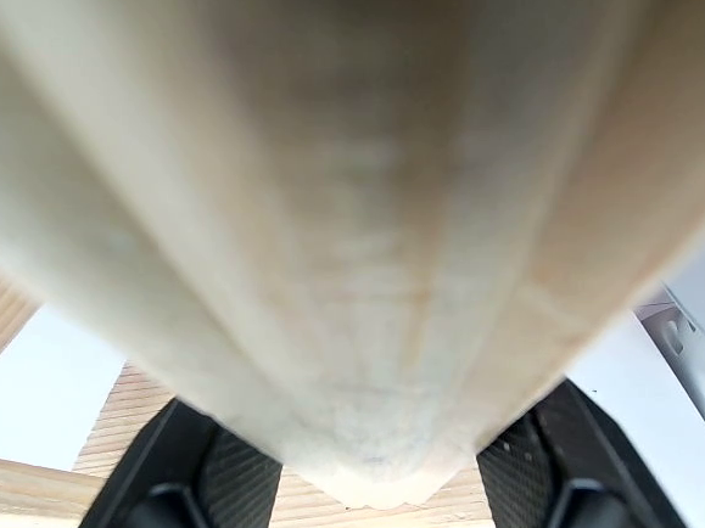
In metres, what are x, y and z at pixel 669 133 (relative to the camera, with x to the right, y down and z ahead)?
(0.040, -0.016, 0.047)

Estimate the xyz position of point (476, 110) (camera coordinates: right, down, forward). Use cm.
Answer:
(1.5, -1.8, 4.5)

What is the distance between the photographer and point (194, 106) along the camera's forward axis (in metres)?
0.049

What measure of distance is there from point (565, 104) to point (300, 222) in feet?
0.113

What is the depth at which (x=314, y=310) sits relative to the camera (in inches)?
1.98

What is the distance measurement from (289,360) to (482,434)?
0.114 ft

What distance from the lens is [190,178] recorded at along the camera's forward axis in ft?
0.162

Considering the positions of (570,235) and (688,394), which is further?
(688,394)

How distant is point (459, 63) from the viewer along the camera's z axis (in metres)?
0.044

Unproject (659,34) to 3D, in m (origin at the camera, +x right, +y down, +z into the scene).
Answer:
(0.036, -0.027, 0.044)

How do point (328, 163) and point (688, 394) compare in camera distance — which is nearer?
point (328, 163)

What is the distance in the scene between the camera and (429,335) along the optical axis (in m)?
0.050

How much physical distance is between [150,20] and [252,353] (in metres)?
0.044

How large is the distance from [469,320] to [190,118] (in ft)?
0.146

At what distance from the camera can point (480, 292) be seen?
48 millimetres

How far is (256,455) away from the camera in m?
0.061

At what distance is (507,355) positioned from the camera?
0.051 meters

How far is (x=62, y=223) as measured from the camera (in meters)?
0.055

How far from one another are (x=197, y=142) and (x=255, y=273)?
0.018 metres

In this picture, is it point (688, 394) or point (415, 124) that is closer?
point (415, 124)
